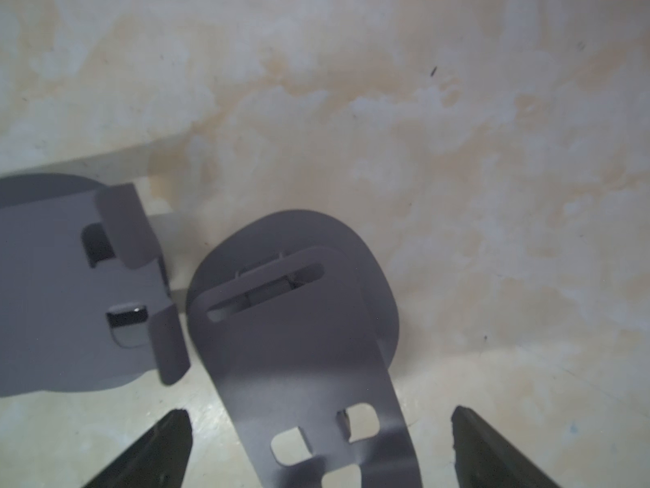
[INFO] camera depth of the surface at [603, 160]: 4.2 in
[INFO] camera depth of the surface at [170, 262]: 4.2 in
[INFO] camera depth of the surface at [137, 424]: 4.5 in
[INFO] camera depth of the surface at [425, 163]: 4.1 in
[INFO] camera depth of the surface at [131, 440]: 4.5 in
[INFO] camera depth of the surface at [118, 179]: 4.0 in
